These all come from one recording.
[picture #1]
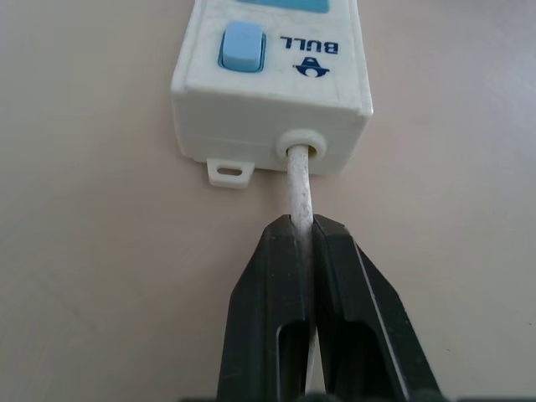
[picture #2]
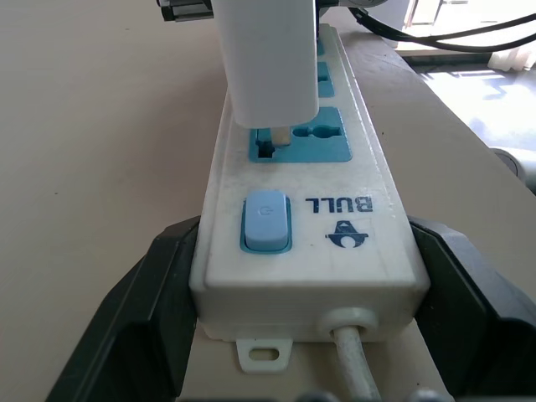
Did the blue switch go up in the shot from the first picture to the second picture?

No.

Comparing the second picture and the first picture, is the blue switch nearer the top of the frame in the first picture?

Yes.

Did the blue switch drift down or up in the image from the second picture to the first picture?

Up.

